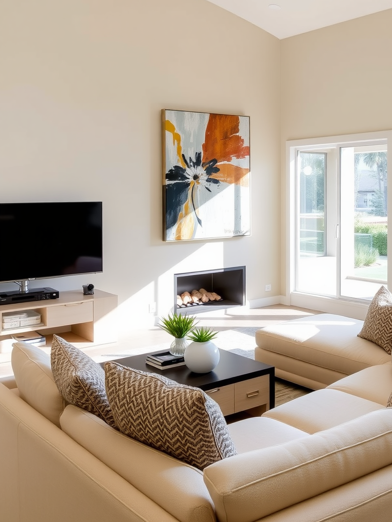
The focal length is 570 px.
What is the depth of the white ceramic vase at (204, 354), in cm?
335.4
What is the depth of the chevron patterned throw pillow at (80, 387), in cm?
202.5
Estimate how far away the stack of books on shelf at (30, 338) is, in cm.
521.5
